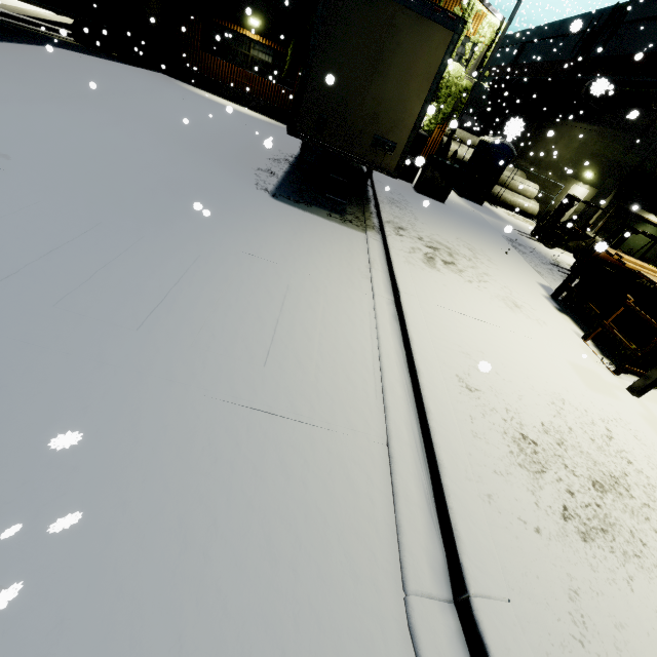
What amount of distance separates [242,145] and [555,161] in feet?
65.5

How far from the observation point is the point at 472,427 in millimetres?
3779

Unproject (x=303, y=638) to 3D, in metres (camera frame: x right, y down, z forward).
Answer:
(-0.16, 1.99, 2.12)

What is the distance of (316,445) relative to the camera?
3.22 m

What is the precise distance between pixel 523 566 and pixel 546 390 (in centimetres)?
303

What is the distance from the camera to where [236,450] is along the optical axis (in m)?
2.90

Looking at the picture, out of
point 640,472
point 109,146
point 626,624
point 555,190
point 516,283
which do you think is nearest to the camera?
point 626,624

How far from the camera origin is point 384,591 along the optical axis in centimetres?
247

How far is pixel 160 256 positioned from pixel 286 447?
3292mm

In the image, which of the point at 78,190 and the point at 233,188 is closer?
the point at 78,190

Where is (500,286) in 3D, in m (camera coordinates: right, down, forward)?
(4.16, -1.01, 7.95)

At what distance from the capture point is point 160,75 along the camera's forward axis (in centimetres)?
1766

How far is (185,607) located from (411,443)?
2.38m

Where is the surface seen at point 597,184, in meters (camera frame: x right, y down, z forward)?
(13.78, -7.37, 16.80)

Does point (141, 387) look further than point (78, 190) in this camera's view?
No

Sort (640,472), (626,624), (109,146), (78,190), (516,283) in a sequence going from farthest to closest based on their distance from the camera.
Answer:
(516,283), (109,146), (78,190), (640,472), (626,624)

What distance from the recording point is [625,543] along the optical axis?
10.7 ft

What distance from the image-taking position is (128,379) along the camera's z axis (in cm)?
304

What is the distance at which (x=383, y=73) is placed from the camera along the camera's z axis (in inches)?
254

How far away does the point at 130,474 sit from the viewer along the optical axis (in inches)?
97.0

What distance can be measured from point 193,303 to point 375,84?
579 cm

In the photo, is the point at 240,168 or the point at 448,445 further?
the point at 240,168

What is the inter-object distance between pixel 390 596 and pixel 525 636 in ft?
3.10
